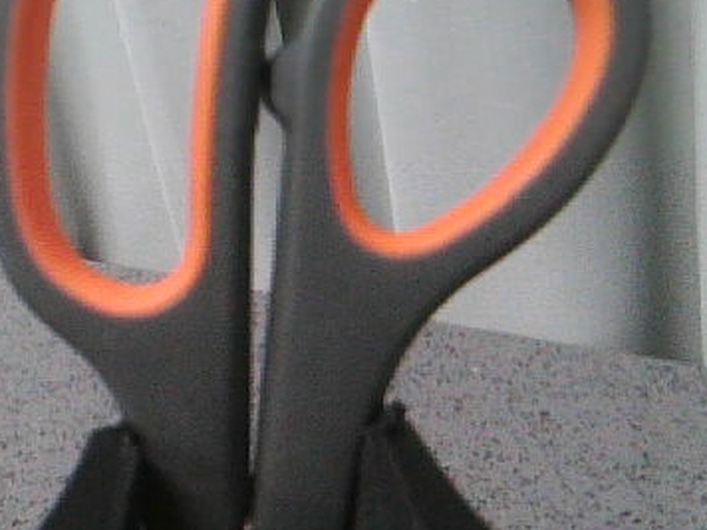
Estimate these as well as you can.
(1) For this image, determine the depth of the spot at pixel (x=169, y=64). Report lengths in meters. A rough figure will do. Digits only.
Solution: 0.41
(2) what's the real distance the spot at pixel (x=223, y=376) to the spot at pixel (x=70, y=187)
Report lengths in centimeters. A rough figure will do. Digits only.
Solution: 44
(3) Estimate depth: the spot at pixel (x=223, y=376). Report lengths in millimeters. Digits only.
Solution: 110
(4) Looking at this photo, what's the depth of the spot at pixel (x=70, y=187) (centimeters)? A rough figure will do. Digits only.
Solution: 52
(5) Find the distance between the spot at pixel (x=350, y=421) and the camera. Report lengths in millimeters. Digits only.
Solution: 118
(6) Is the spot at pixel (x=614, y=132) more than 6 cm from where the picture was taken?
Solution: yes
